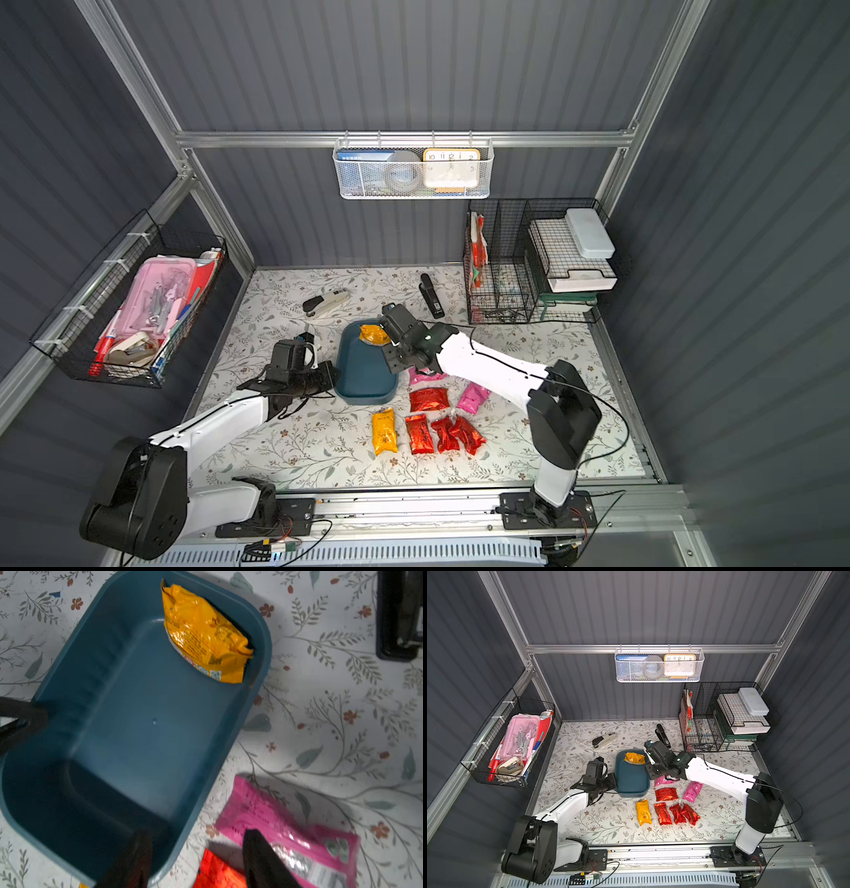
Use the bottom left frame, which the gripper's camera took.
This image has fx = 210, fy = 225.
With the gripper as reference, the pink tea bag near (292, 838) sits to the right.
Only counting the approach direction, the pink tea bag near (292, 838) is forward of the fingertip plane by 0.050 meters.
